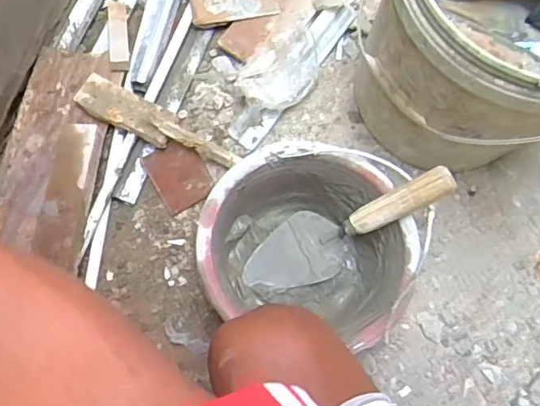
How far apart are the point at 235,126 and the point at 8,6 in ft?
1.18

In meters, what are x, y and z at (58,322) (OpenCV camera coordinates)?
(-0.096, 0.054, 0.252)

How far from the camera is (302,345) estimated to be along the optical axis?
0.45 metres

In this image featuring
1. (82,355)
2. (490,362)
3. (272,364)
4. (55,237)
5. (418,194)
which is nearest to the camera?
(82,355)

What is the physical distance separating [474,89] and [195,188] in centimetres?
40.3

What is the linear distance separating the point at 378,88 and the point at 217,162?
0.796 ft

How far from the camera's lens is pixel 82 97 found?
80.7 cm

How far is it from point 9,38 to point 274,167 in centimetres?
39.9

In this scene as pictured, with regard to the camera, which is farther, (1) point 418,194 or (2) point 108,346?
(1) point 418,194

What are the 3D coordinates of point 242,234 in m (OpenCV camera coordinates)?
(-0.039, 0.041, 0.753)

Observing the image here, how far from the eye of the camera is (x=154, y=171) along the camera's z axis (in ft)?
2.69

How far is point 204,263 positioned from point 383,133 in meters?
0.36

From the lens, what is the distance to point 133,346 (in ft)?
0.88

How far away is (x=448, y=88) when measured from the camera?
2.095 feet

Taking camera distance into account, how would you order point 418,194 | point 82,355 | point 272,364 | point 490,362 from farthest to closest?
point 490,362
point 418,194
point 272,364
point 82,355

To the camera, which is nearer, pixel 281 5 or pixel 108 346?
pixel 108 346

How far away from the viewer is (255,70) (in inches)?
33.32

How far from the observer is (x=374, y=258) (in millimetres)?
735

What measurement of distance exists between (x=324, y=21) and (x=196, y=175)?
1.057 ft

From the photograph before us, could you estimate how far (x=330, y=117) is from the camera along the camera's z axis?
0.89 metres

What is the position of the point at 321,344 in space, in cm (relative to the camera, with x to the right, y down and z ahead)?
(3.8, 11.0, 46.6)

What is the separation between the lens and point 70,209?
737mm

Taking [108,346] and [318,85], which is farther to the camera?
[318,85]
